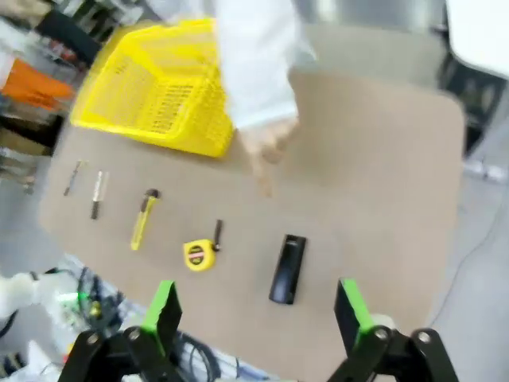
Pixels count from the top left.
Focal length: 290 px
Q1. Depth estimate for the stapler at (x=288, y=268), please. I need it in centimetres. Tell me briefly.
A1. In camera coordinates, the stapler at (x=288, y=268) has a depth of 45.2 centimetres.

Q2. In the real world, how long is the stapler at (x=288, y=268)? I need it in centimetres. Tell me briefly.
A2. The physical length of the stapler at (x=288, y=268) comes to roughly 11.5 centimetres.

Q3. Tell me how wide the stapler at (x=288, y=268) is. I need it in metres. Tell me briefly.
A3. The stapler at (x=288, y=268) measures 0.038 metres across.

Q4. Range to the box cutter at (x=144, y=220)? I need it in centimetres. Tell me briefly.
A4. In this image, the depth of the box cutter at (x=144, y=220) is roughly 62.6 centimetres.

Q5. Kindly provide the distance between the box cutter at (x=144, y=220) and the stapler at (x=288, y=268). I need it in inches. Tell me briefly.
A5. The distance separating the box cutter at (x=144, y=220) and the stapler at (x=288, y=268) is roughly 14.1 inches.

